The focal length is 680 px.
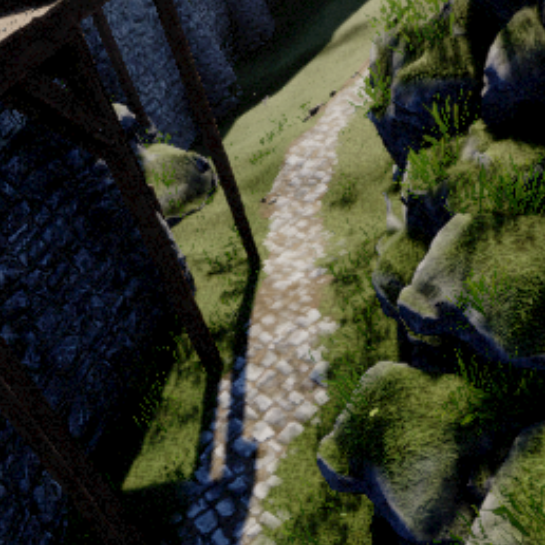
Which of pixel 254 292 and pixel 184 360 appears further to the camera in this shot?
pixel 254 292

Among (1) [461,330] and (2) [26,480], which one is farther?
(2) [26,480]

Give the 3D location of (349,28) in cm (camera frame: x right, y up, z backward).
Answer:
(349, 1002, -3074)

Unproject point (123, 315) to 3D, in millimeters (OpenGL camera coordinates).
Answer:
(-2557, -861, -12281)

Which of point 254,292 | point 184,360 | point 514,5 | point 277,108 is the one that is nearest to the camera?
point 514,5

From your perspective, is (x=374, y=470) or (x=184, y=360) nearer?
(x=374, y=470)

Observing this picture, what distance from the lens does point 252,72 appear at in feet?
110

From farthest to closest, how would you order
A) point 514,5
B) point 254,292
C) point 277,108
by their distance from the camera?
point 277,108
point 254,292
point 514,5

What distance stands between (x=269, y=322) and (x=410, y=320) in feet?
15.8

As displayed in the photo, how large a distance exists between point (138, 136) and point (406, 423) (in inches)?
641

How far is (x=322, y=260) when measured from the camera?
43.6ft

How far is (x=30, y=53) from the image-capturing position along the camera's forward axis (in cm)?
803

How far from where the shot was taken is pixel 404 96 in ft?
35.1

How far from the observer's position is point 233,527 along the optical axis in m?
8.73

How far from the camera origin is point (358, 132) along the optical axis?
1801cm

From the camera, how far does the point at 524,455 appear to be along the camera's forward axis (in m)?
5.75

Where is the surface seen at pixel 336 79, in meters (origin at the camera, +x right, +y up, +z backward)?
(2.46, 6.63, -25.54)

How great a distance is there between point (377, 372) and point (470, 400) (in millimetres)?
1256

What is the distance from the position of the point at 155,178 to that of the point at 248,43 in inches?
782

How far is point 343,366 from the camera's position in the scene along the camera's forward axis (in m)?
10.5

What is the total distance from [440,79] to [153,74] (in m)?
18.2

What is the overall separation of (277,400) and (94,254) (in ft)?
13.5

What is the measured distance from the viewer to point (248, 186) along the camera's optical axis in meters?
19.2
